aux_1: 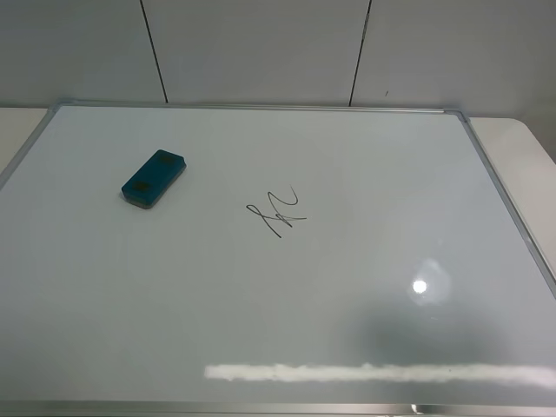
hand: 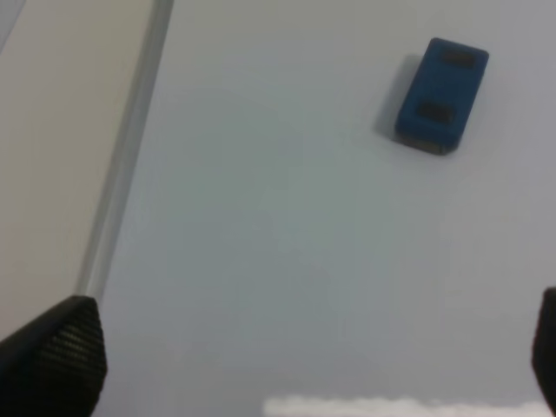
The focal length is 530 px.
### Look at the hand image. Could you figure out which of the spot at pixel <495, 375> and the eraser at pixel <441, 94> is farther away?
eraser at pixel <441, 94>

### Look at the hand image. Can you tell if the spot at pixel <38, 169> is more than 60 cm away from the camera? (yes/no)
No.

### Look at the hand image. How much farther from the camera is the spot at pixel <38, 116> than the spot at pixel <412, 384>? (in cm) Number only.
11.1

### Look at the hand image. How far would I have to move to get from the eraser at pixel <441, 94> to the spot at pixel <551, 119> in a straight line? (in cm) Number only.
10.4

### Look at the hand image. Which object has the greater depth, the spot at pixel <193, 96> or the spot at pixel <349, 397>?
spot at pixel <193, 96>

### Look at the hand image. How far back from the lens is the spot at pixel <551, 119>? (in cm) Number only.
46.5

